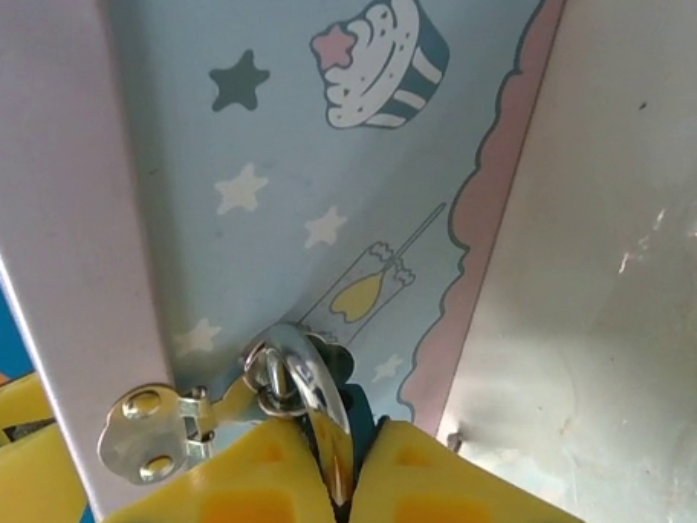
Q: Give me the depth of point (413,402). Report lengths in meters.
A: Approximately 0.131 m
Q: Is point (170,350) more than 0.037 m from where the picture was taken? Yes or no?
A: Yes
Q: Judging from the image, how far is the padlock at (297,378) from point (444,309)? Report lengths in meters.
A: Approximately 0.038 m
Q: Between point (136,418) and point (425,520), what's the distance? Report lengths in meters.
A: Approximately 0.044 m
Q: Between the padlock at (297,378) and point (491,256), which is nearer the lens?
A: The padlock at (297,378)
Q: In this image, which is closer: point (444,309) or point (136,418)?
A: Point (136,418)
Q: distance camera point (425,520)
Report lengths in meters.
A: Approximately 0.074 m
